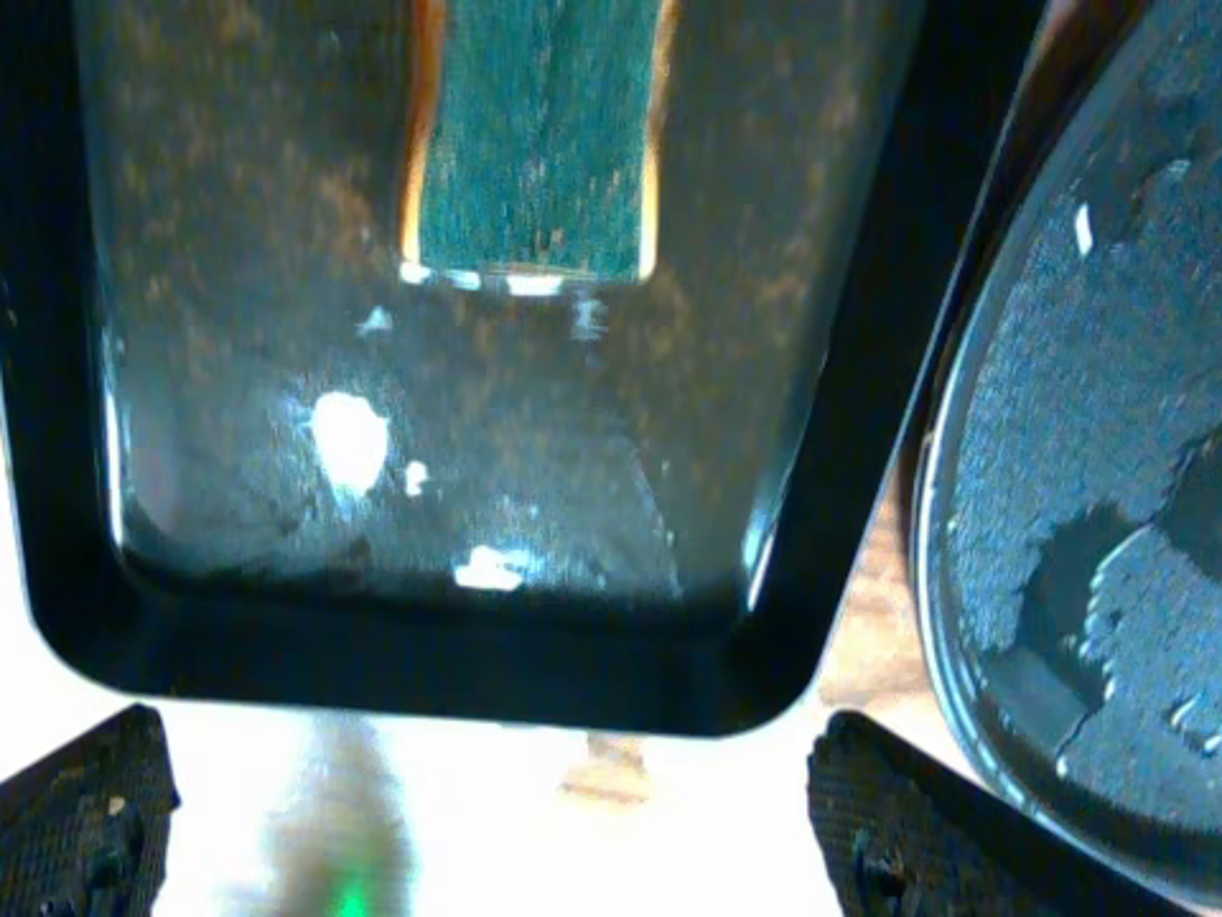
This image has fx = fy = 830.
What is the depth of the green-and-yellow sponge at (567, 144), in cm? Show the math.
Physical size ~ 4.3 cm
Opposite edges: (428, 138), (649, 149)
Size in the image = sqrt((649 - 428)**2 + (149 - 138)**2) = 221 px
Distance from the camera = focal length * physical size / size in the image = 830 * 4.3 / 221 = 16.1 cm
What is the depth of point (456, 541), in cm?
22.5
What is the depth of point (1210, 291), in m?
0.202
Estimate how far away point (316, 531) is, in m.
0.223
